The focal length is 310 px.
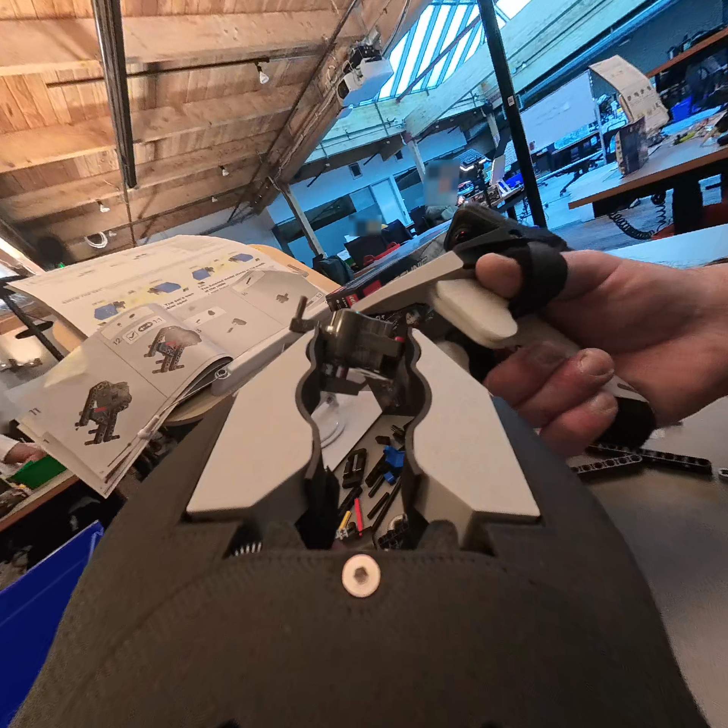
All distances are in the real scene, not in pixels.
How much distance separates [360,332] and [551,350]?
102 millimetres

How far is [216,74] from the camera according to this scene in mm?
3708

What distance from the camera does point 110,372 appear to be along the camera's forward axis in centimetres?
31.5

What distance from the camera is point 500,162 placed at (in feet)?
9.89

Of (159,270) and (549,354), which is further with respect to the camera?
(159,270)

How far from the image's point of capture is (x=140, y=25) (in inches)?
104.31

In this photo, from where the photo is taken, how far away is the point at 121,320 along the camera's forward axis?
0.34 m

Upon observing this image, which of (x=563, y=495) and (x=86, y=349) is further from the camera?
(x=86, y=349)

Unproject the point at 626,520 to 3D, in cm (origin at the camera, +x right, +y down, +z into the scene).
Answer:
(17.3, 10.3, 20.1)

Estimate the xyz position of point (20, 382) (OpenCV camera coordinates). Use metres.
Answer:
(-5.204, 0.284, 4.624)

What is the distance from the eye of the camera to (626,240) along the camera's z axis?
2.21 m

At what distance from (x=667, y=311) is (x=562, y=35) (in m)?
7.02

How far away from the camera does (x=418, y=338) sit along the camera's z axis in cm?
12.2

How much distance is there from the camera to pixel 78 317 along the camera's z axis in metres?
0.36

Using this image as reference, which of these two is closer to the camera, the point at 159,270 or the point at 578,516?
the point at 578,516

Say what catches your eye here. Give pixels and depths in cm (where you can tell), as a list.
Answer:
- open instruction booklet (157, 334): 33.4 cm
- lego box (354, 297)

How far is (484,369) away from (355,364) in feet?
0.33

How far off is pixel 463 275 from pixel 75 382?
0.38m
